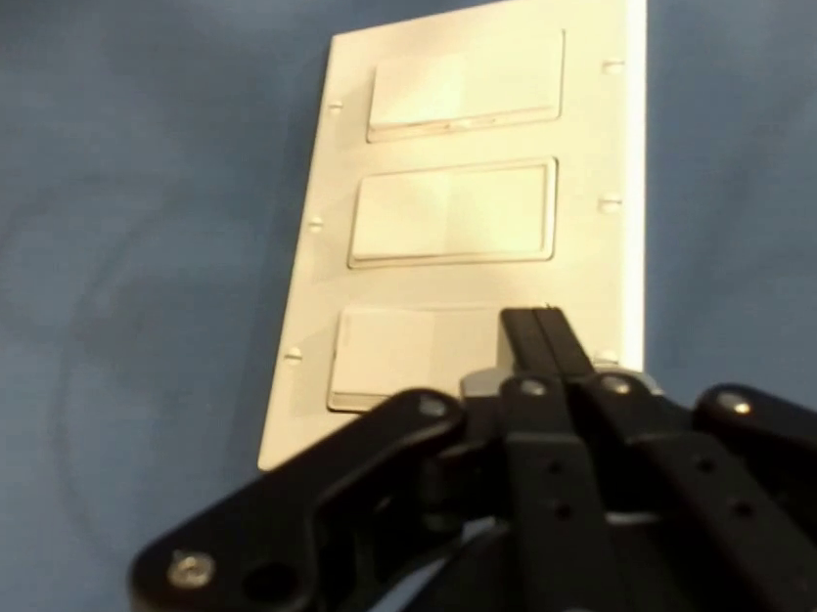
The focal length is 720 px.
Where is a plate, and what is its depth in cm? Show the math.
Location: (446, 285)
Opposite edges: (301, 220), (644, 223)
Size in pixels = sqrt((644 - 301)^2 + (223 - 220)^2) = 343 px
Physical size: about 10.9 cm
Distance = focal length * physical size / size in pixels = 720 * 10.9 / 343 = 22.9 cm
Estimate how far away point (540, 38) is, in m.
0.23
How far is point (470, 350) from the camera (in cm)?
19.9
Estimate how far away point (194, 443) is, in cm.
24.2
